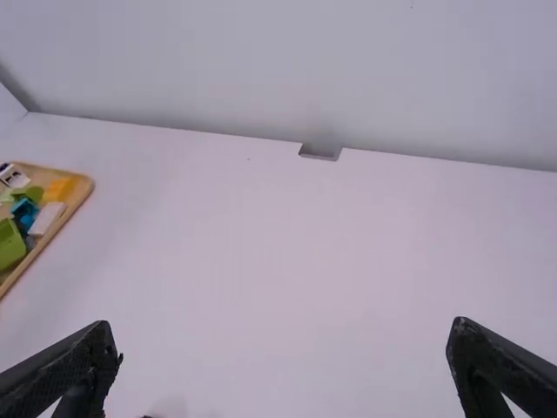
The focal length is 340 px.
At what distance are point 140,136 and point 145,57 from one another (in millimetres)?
155

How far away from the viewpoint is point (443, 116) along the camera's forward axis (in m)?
0.459

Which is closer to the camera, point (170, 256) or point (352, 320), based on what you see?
point (352, 320)

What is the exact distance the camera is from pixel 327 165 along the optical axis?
1.713ft

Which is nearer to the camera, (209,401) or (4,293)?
(209,401)

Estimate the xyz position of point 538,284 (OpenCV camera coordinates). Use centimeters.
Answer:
(27.2, 7.5, 35.6)

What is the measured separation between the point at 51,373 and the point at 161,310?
37.9 centimetres

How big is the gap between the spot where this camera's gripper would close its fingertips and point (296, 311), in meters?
0.305

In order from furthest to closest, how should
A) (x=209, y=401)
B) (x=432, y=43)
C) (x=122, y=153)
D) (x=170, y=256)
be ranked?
(x=122, y=153), (x=170, y=256), (x=432, y=43), (x=209, y=401)

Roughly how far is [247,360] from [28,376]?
1.075 feet

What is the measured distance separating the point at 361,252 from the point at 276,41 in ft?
0.999

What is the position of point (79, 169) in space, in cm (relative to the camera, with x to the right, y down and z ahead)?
(-37.8, -8.3, 64.1)

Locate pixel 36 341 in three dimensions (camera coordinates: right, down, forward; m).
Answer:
(-0.311, 0.165, 0.432)

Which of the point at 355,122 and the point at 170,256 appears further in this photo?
the point at 355,122

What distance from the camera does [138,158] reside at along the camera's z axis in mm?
626

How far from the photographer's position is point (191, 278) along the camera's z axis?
1.460ft

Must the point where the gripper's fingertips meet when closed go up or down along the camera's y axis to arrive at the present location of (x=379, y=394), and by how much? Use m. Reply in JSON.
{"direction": "down", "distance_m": 0.139}

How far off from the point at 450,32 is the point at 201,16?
325mm

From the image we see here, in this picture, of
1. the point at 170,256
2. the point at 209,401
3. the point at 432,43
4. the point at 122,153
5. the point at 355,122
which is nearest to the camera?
the point at 209,401

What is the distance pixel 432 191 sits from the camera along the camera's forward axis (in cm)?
45.5

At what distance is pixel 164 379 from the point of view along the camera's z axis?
37.1cm

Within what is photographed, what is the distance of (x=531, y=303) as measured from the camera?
346 millimetres

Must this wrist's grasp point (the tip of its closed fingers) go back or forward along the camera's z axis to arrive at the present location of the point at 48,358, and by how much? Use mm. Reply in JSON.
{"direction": "back", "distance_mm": 24}

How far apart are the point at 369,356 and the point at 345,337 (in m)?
0.031

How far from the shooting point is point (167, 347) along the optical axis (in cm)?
39.3

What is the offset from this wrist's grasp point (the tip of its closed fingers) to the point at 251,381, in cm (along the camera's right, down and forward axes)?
(-2.9, 14.0, 25.7)

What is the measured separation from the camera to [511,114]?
42.3 centimetres
